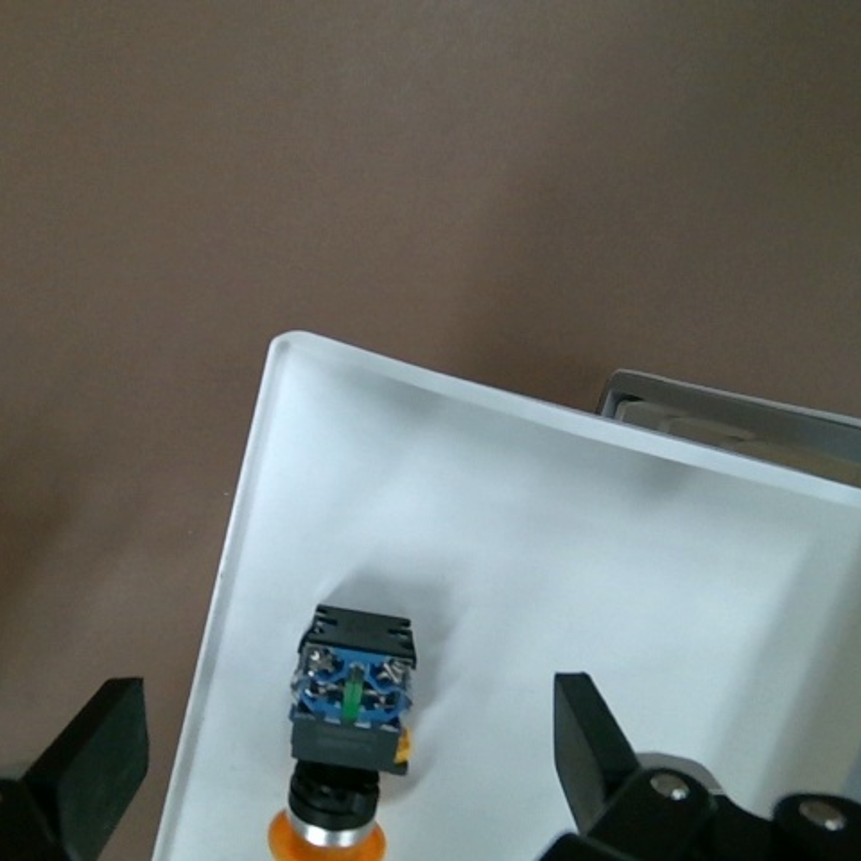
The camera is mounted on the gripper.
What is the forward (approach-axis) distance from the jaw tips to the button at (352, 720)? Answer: Approximately 1.6 in
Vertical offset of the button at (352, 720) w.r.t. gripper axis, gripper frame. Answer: Down 1.2 in
